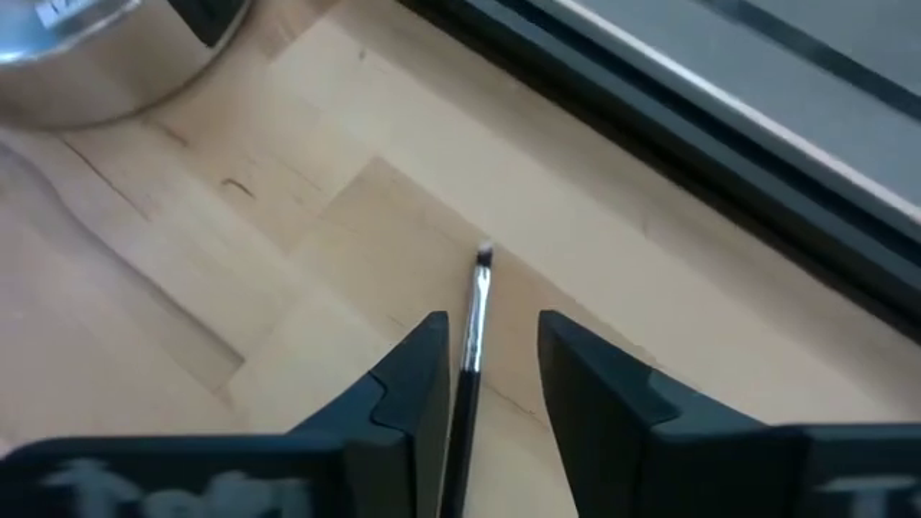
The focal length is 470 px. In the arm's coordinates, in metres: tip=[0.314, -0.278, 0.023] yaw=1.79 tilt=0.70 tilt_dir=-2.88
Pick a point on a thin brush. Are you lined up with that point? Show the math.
Thin brush: pixel (469, 360)
Spot straight below the gripper: (497, 352)
Gap right in the picture ≈ -0.008 m
Gap up in the picture ≈ -0.003 m
Picture right, in the arm's axes = (cos(yaw), sin(yaw)) = (cos(1.79), sin(1.79)) = (-0.217, 0.976)
Picture up, in the arm's axes = (-sin(yaw), cos(yaw)) = (-0.976, -0.217)
Move = gap right · picture right + gap up · picture up = -0.008 · (-0.217, 0.976) + (-0.003) · (-0.976, -0.217) = (0.005, -0.007) m
Goal = tip + move = (0.314, -0.278) + (0.005, -0.007) = (0.319, -0.285) m
Length of the move = √(0.005² + (-0.007)²) = 0.009 m
Lined up (within 0.02 m)? 0.009 < 0.02, so yes
